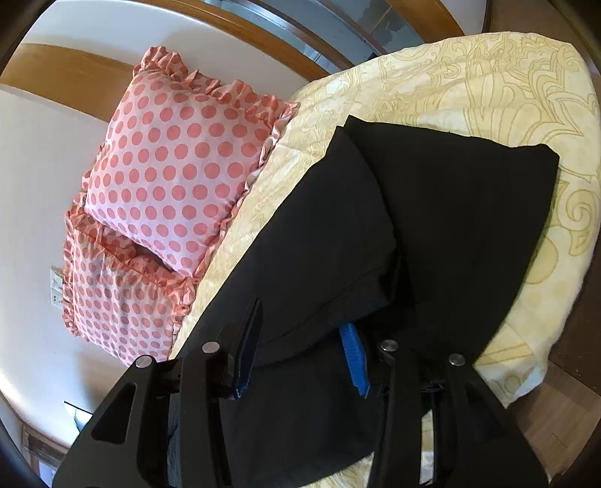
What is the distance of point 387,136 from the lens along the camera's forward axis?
0.15m

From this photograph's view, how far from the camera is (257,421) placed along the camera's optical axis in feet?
0.46

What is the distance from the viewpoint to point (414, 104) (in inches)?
5.60

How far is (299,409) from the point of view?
0.12 meters

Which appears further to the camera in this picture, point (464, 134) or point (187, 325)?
point (187, 325)

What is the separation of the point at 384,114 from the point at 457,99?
0.07 m

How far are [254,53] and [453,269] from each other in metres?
0.68

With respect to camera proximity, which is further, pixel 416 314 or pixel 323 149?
pixel 323 149

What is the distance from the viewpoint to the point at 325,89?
285mm

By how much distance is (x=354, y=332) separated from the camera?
95 mm

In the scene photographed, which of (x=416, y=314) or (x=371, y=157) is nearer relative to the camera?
(x=416, y=314)

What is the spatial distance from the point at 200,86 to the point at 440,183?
0.53 m

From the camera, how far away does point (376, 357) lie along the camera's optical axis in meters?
0.07

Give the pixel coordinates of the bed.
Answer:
(470, 68)

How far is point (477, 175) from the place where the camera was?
88 millimetres

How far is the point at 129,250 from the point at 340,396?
0.64 metres

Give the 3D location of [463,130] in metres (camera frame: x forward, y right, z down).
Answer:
(0.101, 0.099, -0.068)

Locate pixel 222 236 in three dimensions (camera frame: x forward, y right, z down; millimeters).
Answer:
(429, -149, -13)
